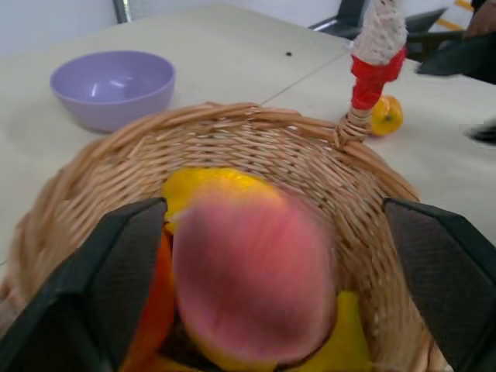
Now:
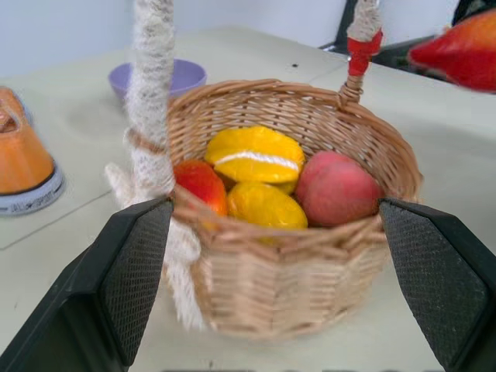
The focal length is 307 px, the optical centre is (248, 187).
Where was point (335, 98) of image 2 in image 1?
[332, 133]
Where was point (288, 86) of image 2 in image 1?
[268, 113]
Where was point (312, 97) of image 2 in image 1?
[300, 128]
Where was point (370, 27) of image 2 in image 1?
[387, 44]
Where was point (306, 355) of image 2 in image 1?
out of view
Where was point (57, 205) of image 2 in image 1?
out of view
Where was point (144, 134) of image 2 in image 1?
moved
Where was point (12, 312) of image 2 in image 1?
out of view
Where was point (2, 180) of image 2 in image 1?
out of view
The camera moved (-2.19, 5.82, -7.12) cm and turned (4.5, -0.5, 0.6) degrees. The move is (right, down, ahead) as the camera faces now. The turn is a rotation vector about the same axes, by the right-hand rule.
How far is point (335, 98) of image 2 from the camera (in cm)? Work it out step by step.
In image 1: (332, 133)
Lens distortion: small
Without the rotation = (332, 133) rotated by (-4.5, 0.5, -0.6) degrees = (334, 157)
Parallax in y = 157 - 98 = 59 px
Pixels from centre = 157 - 187 = -30 px
Depth = (focal length × move down - pixels from centre × move ahead) / parallax = (307 × 5.82 - (-30) × (-7.12)) / 59 = (1786.74 - 213.6) / 59 = 1573.14 / 59 = 26.7 cm
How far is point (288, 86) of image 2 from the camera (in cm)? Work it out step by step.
In image 1: (268, 113)
Lens distortion: small
Without the rotation = (268, 113) rotated by (-4.5, 0.5, -0.6) degrees = (270, 138)
Parallax in y = 138 - 86 = 52 px
Pixels from centre = 138 - 187 = -49 px
Depth = (focal length × move down - pixels from centre × move ahead) / parallax = (307 × 5.82 - (-49) × (-7.12)) / 52 = (1786.74 - 348.88) / 52 = 1437.86 / 52 = 27.7 cm
